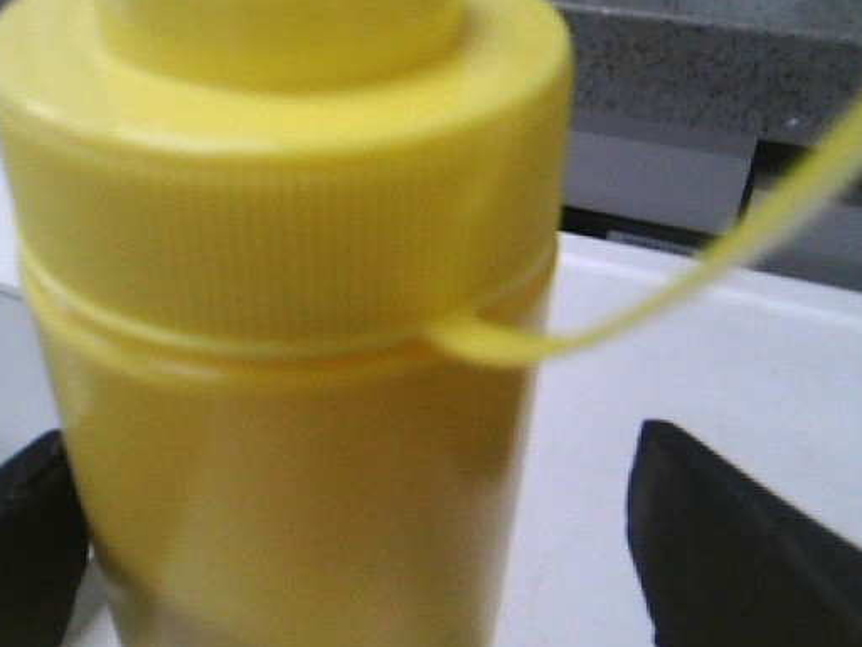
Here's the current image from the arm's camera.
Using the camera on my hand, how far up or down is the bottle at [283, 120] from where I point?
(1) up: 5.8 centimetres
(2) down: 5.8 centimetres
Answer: (1)
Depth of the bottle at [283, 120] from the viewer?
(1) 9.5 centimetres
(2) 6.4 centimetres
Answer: (2)
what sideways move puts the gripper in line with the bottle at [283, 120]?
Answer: left: 0.9 centimetres
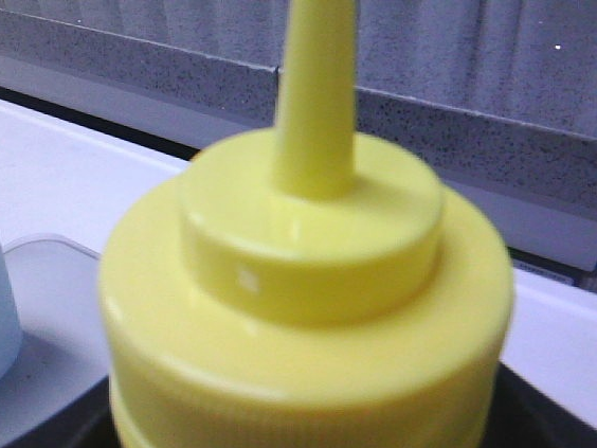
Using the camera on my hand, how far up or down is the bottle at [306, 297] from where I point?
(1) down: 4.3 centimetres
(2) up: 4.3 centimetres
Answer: (2)
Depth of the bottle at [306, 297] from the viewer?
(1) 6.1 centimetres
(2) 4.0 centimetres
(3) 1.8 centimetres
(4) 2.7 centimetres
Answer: (1)
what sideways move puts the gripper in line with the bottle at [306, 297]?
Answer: left: 0.3 centimetres
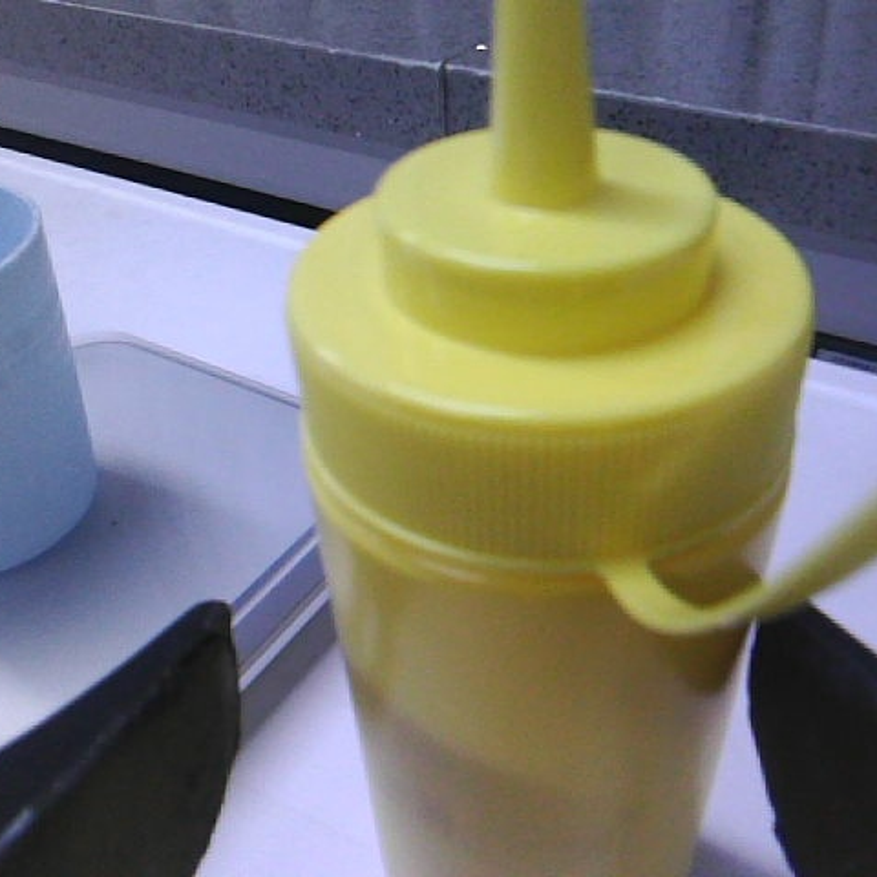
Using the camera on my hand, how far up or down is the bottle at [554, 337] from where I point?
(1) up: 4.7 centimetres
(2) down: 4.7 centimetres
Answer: (1)
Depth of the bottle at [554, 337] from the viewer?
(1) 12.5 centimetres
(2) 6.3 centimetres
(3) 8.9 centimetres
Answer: (3)
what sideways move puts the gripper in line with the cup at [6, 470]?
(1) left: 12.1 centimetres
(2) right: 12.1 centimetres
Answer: (1)
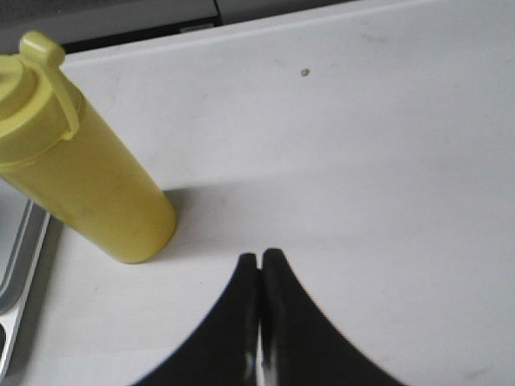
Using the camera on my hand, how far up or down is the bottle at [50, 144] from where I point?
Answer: up: 0.9 centimetres
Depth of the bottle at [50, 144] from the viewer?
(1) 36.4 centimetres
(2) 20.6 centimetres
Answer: (2)
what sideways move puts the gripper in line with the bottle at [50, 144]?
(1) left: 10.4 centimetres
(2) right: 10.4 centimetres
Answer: (1)
